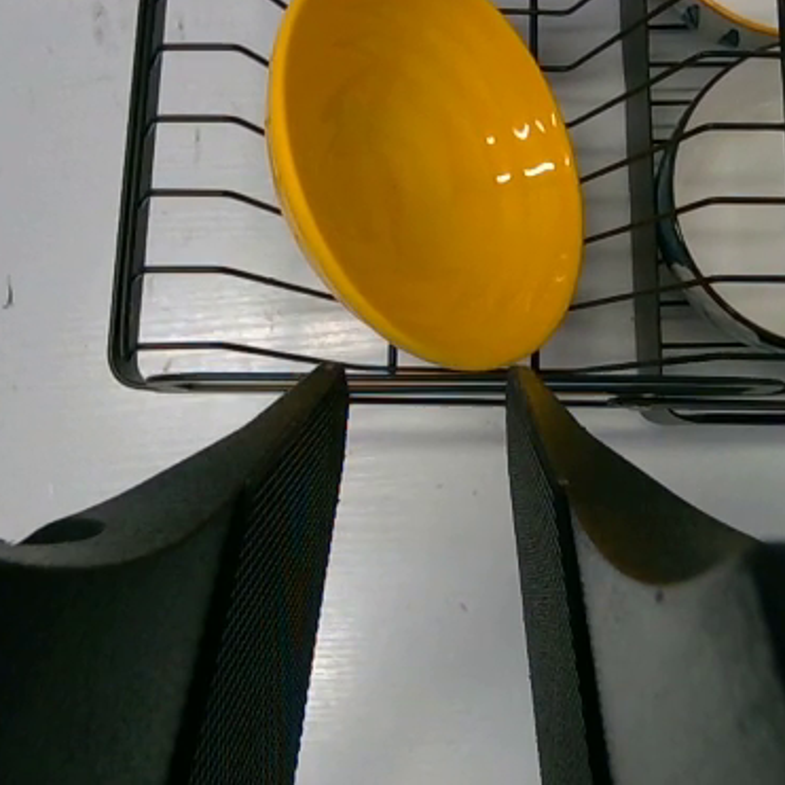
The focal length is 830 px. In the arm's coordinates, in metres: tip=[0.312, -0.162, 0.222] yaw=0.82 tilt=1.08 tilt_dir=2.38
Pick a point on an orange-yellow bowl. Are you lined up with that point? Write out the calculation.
Orange-yellow bowl: at (424, 170)
Spot straight below the gripper: (432, 421)
Offset right in the image ≈ -0.003 m
Offset up in the image ≈ 0.074 m
Image right, in the arm's axes = (cos(yaw), sin(yaw)) = (cos(0.82), sin(0.82)) = (0.682, 0.731)
Image up, in the arm's axes = (-sin(yaw), cos(yaw)) = (-0.731, 0.682)
Move = offset right × image right + offset up × image up = -0.003 × (0.682, 0.731) + 0.074 × (-0.731, 0.682) = (-0.056, 0.048) m
Goal = tip + move = (0.312, -0.162) + (-0.056, 0.048) = (0.256, -0.114) m
Length of the move = √((-0.056)² + 0.048²) = 0.074 m
Lined up (within 0.02 m)? 0.074 ≥ 0.02, so no
